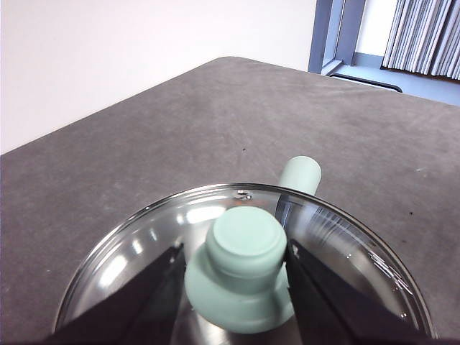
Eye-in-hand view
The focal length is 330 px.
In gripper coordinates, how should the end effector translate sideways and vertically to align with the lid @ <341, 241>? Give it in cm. Right: 5.5 cm, down: 2.3 cm.
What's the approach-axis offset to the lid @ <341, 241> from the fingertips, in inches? 1.7 in.
